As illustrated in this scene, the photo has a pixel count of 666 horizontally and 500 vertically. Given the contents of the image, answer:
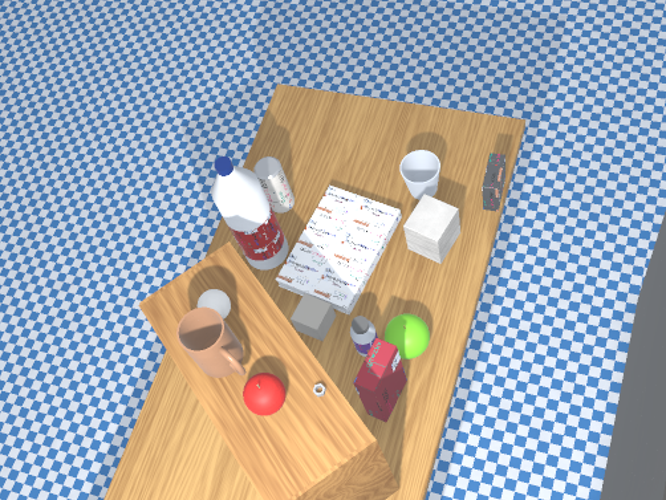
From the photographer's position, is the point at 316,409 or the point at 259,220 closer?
the point at 316,409

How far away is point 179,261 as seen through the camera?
8.630 ft

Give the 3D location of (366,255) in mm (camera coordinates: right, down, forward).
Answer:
(65, 10, 1650)

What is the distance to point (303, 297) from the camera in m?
1.599

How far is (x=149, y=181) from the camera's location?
110.18 inches

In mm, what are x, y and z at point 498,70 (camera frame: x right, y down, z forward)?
(525, -569, 2759)

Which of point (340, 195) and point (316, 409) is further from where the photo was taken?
point (340, 195)

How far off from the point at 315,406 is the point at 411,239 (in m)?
0.489

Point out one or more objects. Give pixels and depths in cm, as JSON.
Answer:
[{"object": "mug", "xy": [203, 334], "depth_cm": 129.3}, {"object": "box", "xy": [381, 379], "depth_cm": 138.7}, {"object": "bottle", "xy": [362, 334], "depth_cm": 151.0}]

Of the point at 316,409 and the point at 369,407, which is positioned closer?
the point at 316,409

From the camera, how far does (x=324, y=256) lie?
5.462 feet

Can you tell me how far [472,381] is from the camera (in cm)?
228.9

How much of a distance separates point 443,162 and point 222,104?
132.8cm

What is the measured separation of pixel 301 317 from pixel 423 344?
23.0 centimetres

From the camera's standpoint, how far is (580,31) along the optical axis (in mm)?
2776

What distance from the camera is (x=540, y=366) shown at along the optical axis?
2.276 metres

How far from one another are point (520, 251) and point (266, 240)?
1057 mm

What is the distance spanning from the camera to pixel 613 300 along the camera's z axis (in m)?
2.328
